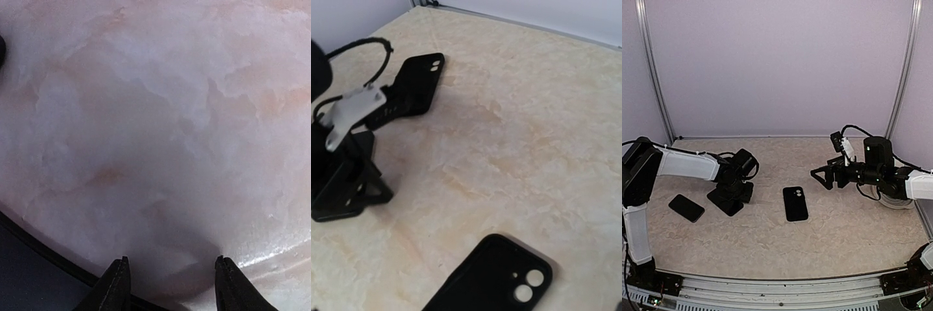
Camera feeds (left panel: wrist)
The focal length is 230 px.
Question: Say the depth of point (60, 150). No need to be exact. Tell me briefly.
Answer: Point (60, 150) is at a depth of 10 centimeters.

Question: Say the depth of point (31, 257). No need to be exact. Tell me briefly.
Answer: Point (31, 257) is at a depth of 10 centimeters.

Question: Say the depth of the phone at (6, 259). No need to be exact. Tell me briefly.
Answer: The phone at (6, 259) is at a depth of 10 centimeters.

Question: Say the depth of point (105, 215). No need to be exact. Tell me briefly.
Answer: Point (105, 215) is at a depth of 10 centimeters.

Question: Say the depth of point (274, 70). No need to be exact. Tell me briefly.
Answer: Point (274, 70) is at a depth of 9 centimeters.

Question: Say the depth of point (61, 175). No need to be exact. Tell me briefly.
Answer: Point (61, 175) is at a depth of 10 centimeters.

